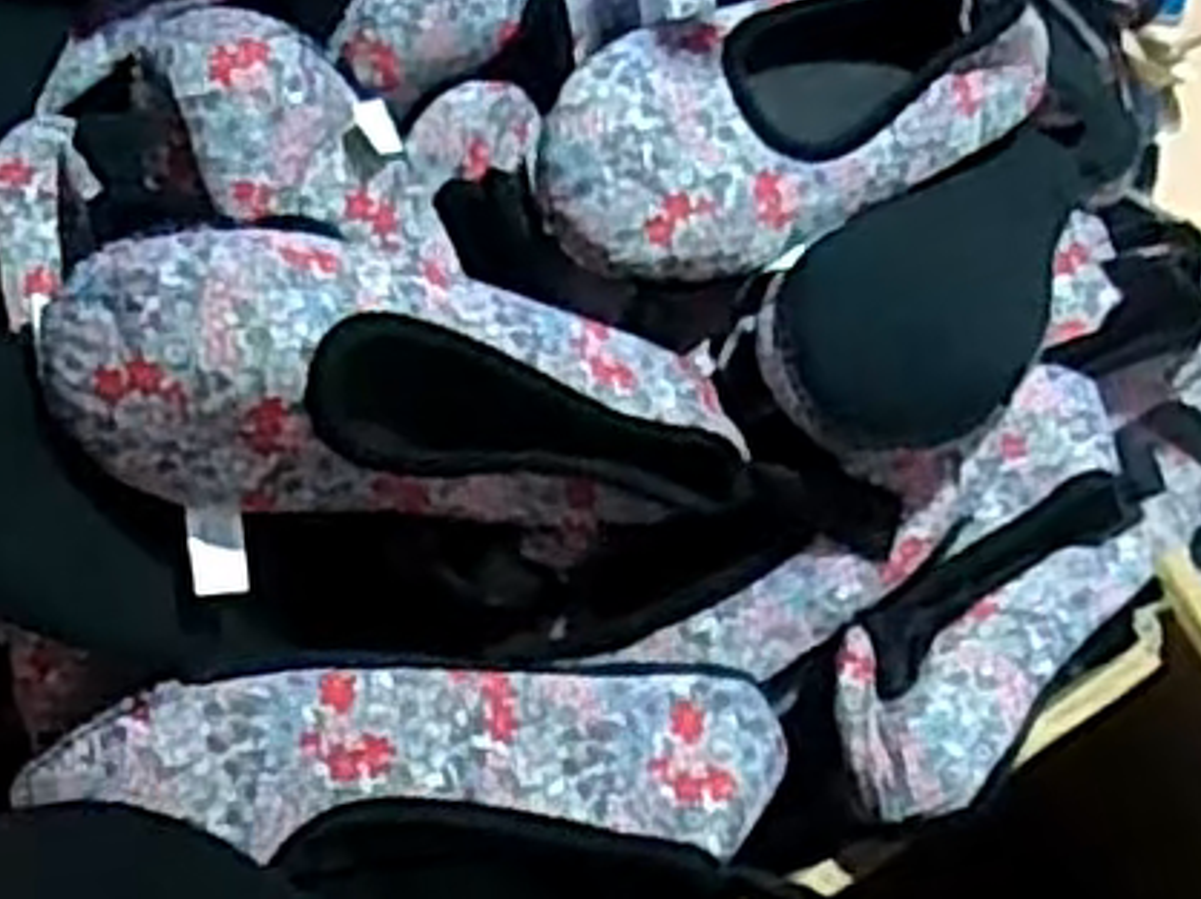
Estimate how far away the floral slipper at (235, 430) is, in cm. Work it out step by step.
Opposite edges: (36, 335), (740, 448)
Real size across the line of sight ~ 24.9 cm
Size in the image = sqrt((740 - 36)**2 + (448 - 335)**2) = 713 px
Focal length ~ 1720 px
Depth = focal length * real size / size in the image = 1720 * 24.9 / 713 = 60.1 cm
